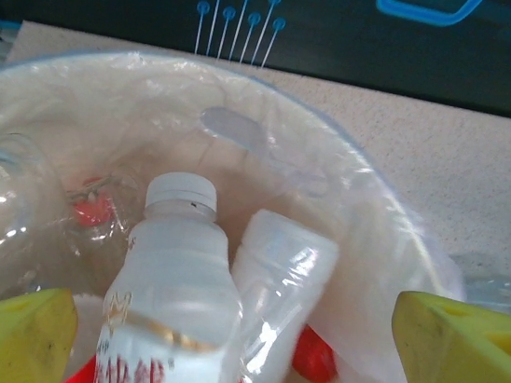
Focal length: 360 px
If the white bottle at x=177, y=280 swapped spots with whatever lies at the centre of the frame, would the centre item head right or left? left
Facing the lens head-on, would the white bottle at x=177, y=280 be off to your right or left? right
